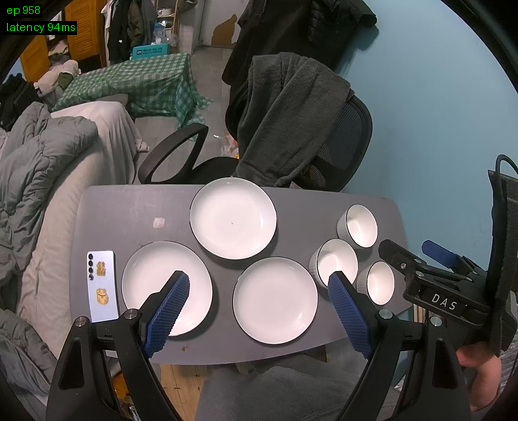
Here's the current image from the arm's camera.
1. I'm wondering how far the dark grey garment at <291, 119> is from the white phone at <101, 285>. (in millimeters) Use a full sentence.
From the white phone at <101, 285> to the dark grey garment at <291, 119> it is 578 millimetres.
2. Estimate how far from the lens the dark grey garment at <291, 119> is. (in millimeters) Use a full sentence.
The distance between the lens and the dark grey garment at <291, 119> is 466 millimetres.
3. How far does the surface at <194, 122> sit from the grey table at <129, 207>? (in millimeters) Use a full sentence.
The Euclidean distance from the grey table at <129, 207> to the surface at <194, 122> measures 1166 millimetres.
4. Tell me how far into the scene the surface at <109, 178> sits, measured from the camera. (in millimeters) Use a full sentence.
The distance between the lens and the surface at <109, 178> is 772 millimetres.
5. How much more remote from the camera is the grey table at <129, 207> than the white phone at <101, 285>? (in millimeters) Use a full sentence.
Along the optical axis, the grey table at <129, 207> is offset behind the white phone at <101, 285> by 74 millimetres.
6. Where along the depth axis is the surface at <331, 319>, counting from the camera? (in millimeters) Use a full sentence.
From the look of it, the surface at <331, 319> is 362 millimetres from the camera.
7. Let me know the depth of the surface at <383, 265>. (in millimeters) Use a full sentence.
The range from the camera to the surface at <383, 265> is 385 millimetres.
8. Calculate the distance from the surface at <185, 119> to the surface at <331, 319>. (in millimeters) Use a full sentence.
From the surface at <185, 119> to the surface at <331, 319> it is 1429 millimetres.
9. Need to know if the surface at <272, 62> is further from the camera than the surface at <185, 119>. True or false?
false
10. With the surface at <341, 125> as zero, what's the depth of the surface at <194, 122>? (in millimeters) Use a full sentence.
The depth of the surface at <194, 122> minus the depth of the surface at <341, 125> comes out to 856 millimetres.
